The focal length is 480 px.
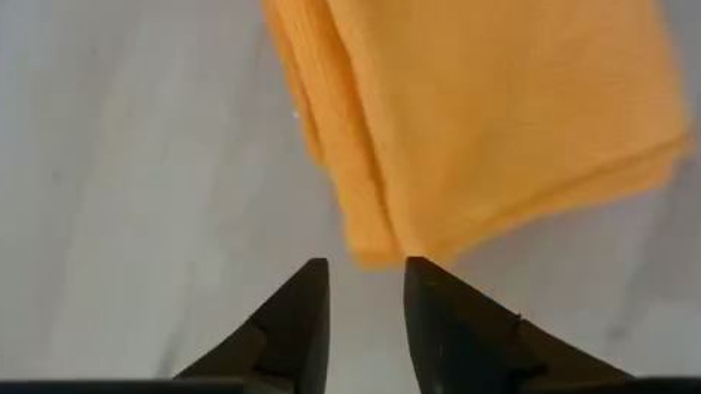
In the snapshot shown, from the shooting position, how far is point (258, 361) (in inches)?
2.40

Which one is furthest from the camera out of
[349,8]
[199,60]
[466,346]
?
[199,60]

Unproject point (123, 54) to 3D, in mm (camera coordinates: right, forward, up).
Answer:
(-81, 167, 51)

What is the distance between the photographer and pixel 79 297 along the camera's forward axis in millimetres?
171

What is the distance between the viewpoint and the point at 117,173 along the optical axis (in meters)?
0.169

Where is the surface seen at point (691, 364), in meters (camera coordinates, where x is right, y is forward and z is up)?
(0.107, 0.157, -0.053)

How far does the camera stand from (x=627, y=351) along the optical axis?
0.158 metres

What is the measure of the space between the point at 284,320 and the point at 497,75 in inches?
3.91

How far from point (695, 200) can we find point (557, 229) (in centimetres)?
4.2

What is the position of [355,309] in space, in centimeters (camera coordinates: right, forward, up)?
(0.1, 16.4, -3.8)

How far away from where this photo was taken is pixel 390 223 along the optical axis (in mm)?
137

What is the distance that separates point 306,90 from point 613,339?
0.411ft

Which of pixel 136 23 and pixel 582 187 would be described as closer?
pixel 582 187

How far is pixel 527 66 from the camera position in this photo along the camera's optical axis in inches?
5.50

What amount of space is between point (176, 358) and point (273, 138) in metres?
0.087

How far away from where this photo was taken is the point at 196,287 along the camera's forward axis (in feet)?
0.550

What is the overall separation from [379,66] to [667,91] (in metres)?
0.080

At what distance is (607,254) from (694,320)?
1.31 inches

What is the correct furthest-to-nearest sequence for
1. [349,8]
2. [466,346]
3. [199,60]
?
[199,60], [349,8], [466,346]

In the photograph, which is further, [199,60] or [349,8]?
[199,60]

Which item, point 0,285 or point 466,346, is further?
point 0,285

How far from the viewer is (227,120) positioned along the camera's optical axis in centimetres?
16.5

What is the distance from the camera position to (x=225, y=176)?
0.544 feet
